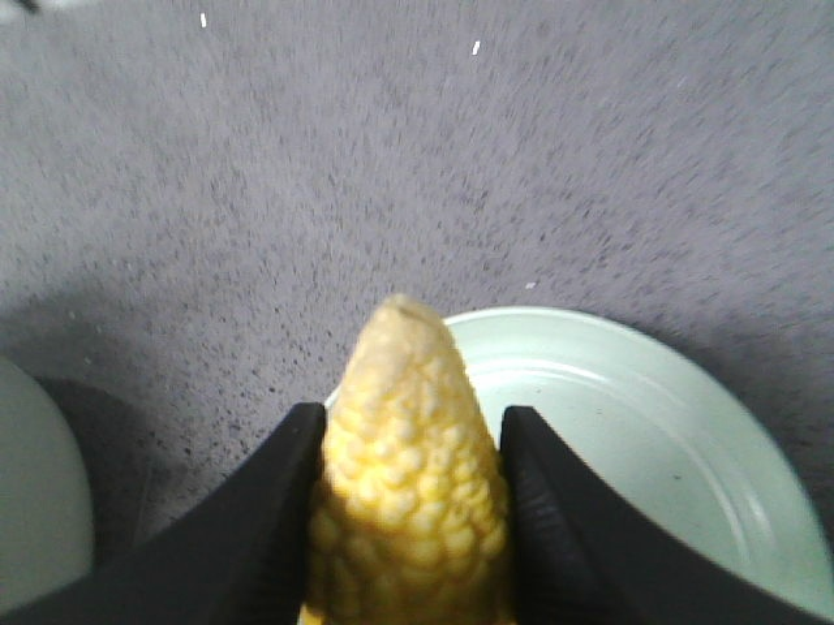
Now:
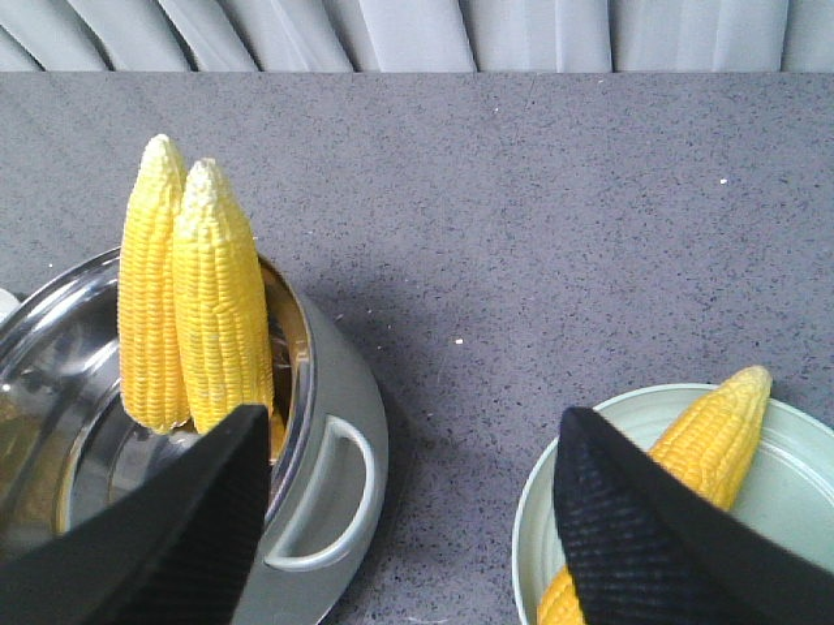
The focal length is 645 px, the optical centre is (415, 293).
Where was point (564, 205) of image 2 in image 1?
[299, 118]
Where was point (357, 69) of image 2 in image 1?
[32, 8]
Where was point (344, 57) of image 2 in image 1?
out of view
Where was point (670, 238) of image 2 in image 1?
[426, 131]
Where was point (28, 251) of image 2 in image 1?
out of view
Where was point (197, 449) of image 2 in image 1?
on the gripper
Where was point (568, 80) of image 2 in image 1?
out of view
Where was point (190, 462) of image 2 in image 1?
on the gripper
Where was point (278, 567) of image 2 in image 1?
out of view
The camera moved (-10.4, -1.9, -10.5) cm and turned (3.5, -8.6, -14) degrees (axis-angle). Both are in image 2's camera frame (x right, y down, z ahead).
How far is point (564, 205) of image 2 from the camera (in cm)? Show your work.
Same point in image 1: (299, 118)
Lens distortion: small
Without the rotation = (299, 118) rotated by (-3.5, 8.6, 14) degrees = (437, 150)
Disparity in x = 437 - 564 = -127 px
Pixels from centre = 437 - 415 = 22 px
Depth = (focal length · move right - pixels from centre · move ahead) / disparity = (645 · (-10.4) - 22 · (-10.5)) / (-127) = (-6708 - (-231)) / (-127) = -6477 / (-127) = 51.0 cm
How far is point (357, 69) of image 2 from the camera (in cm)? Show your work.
Same point in image 1: (32, 8)
Lens distortion: small
Without the rotation = (32, 8) rotated by (-3.5, 8.6, 14) degrees = (227, 5)
Disparity in x = 227 - 357 = -130 px
Pixels from centre = 227 - 415 = -188 px
Depth = (focal length · move right - pixels from centre · move ahead) / disparity = (645 · (-10.4) - (-188) · (-10.5)) / (-130) = (-6708 - 1974) / (-130) = -8682 / (-130) = 66.8 cm
